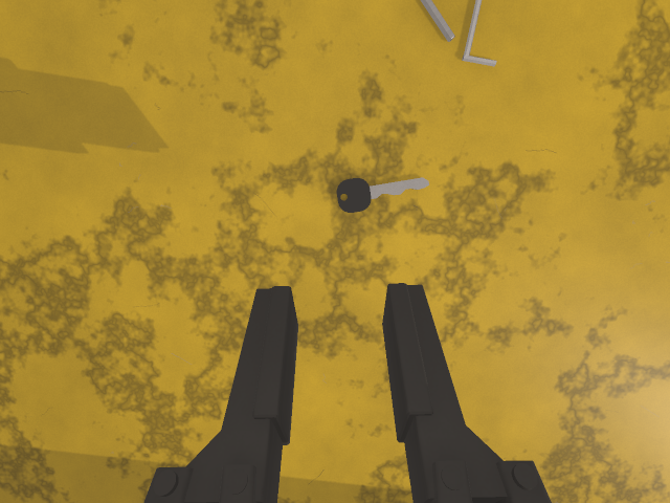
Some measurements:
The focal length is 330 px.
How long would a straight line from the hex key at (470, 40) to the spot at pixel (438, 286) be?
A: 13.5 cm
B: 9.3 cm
A
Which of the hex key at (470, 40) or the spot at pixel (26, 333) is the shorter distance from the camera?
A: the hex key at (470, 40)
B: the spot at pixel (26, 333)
A
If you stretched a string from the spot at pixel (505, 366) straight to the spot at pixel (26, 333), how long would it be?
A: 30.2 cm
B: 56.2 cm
A
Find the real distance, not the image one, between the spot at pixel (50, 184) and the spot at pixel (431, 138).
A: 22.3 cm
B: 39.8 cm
A
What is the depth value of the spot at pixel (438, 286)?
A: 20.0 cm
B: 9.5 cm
A
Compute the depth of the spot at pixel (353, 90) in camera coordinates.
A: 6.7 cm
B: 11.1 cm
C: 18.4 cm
C
